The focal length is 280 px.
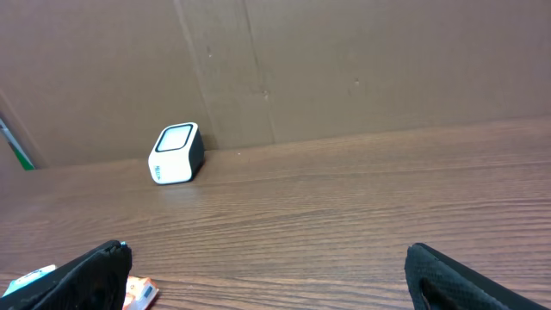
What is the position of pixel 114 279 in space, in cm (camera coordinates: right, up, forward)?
(-4.8, -3.8, 8.4)

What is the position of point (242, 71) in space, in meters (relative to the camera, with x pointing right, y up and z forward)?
(-0.066, 0.176, 0.599)

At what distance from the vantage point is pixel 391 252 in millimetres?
309

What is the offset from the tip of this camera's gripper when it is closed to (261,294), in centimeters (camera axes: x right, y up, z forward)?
(-1.2, -11.5, 20.0)

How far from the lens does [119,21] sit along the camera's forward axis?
0.606 m

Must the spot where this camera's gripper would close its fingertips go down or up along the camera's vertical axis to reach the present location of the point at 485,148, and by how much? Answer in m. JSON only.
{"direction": "up", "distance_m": 0.044}

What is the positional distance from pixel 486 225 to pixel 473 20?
0.363 metres

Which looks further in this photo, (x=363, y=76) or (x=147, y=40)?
(x=147, y=40)

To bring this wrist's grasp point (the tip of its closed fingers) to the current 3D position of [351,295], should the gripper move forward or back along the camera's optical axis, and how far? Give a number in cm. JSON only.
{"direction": "forward", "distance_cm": 17.9}

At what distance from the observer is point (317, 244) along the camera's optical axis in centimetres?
34.3

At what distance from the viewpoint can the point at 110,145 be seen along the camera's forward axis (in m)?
0.784

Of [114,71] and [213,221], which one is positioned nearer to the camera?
[213,221]

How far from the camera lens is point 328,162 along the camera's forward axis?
524 millimetres

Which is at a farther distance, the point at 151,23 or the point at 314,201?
the point at 151,23

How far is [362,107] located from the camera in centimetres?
58.1

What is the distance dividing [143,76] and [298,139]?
0.393 metres

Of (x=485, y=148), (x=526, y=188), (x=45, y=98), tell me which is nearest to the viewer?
(x=526, y=188)

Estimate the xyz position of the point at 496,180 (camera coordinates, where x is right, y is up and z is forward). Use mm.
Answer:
(309, -37, 382)

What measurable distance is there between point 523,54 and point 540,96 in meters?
0.087

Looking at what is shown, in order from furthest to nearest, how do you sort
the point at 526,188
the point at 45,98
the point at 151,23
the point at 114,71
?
the point at 45,98
the point at 114,71
the point at 151,23
the point at 526,188

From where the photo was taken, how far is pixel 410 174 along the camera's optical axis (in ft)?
1.431

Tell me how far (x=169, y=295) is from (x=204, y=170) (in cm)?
31.5

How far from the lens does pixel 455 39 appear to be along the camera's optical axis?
0.493 meters

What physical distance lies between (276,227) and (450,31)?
45.5 centimetres

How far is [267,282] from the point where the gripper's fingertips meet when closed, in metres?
0.239

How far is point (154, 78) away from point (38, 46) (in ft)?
1.041

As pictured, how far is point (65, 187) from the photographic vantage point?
2.248 ft
